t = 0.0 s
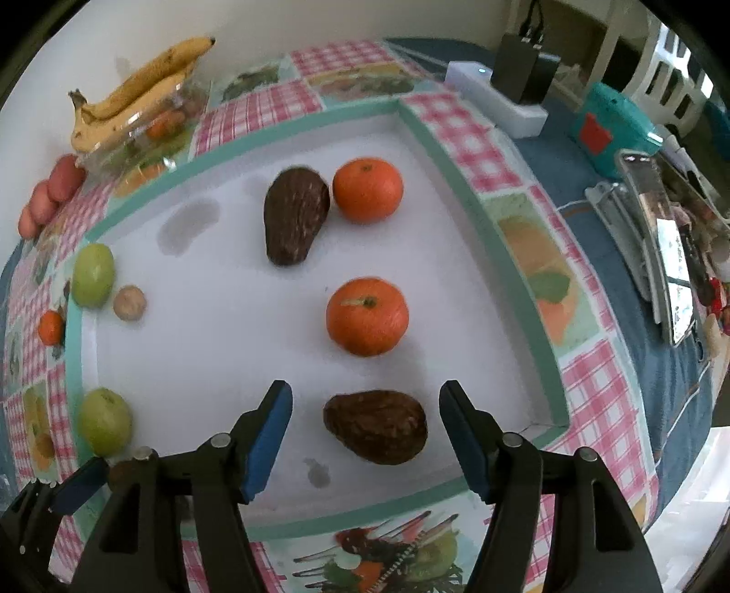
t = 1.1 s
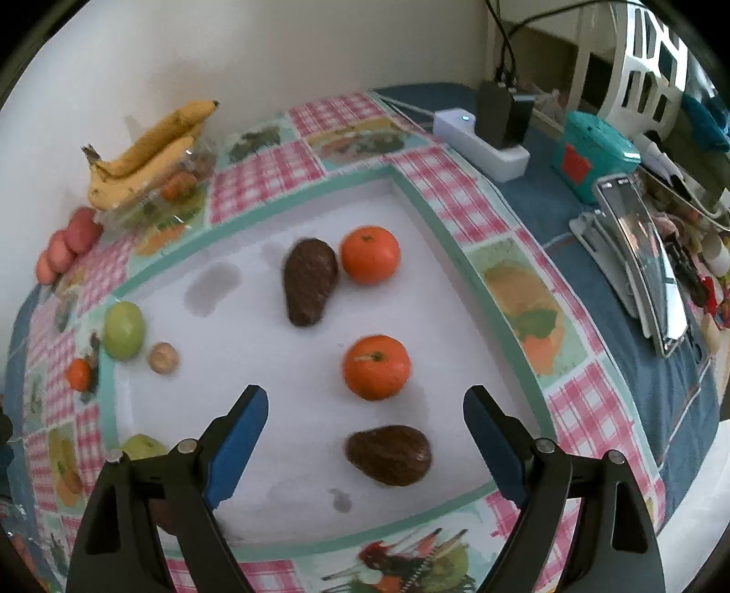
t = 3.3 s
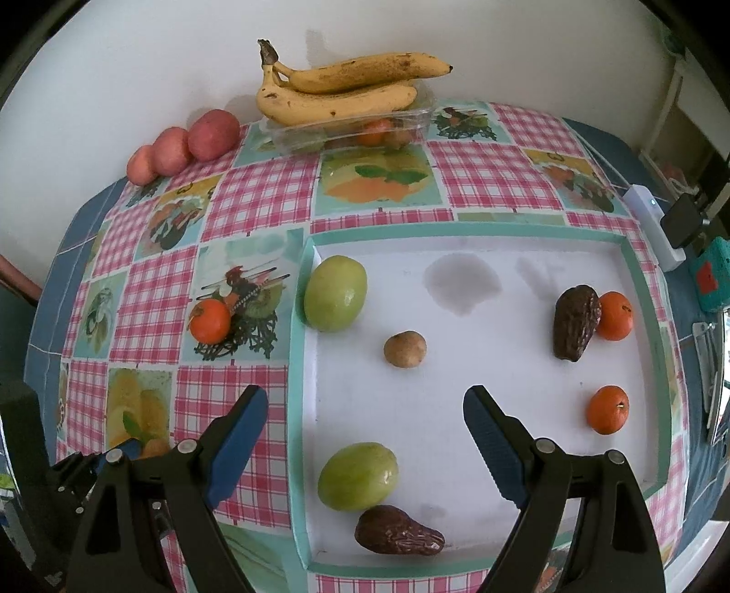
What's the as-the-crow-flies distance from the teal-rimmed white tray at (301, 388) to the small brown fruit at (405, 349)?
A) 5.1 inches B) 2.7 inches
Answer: B) 2.7 inches
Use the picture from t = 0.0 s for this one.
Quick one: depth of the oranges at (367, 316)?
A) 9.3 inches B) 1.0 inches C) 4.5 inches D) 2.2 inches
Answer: C) 4.5 inches
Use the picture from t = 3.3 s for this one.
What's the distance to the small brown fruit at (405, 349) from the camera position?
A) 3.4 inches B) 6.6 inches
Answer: B) 6.6 inches
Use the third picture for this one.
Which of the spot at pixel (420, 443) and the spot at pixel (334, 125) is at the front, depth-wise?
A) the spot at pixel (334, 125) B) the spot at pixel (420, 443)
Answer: B) the spot at pixel (420, 443)
